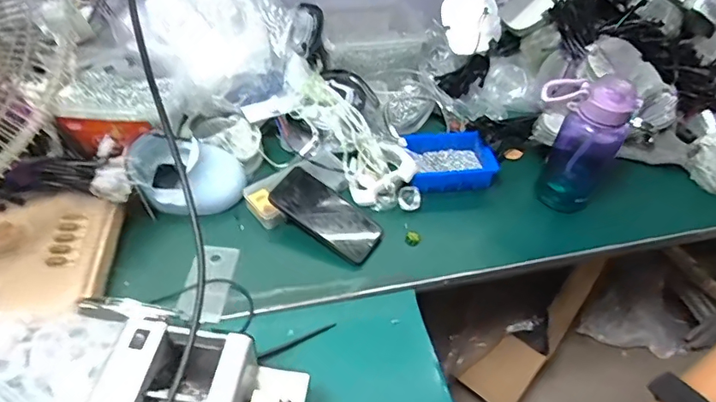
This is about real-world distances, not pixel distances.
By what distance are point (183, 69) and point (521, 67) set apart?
640mm

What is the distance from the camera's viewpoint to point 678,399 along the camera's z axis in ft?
1.17

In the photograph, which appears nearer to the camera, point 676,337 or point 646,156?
point 646,156

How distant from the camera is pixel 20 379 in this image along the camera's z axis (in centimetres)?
51.3

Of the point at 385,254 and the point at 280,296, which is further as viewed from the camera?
the point at 385,254

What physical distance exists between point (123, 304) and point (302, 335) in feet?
0.72

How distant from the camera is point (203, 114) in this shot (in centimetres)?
89.0

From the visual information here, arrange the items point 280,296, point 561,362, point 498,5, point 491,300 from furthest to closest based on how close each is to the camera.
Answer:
point 561,362 > point 491,300 > point 498,5 > point 280,296

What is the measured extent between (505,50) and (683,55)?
31.6 cm

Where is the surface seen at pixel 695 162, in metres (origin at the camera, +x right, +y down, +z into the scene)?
(0.593, -0.067, 0.873)

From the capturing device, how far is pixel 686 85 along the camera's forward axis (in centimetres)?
89.8

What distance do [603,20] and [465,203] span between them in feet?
1.51

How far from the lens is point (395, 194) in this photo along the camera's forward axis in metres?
0.79

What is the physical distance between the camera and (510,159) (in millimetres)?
894

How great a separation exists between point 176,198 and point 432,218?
0.39 m

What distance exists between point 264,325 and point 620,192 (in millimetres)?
620

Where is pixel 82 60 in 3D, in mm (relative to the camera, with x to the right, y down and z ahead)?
(-454, -232, 820)

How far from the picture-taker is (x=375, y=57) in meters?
0.96

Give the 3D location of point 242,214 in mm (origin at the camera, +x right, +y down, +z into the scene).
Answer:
(-177, 20, 763)

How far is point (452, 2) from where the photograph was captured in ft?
3.29

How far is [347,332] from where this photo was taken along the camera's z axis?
2.126ft

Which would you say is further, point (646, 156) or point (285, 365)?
point (646, 156)

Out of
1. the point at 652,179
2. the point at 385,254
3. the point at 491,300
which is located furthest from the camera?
the point at 491,300
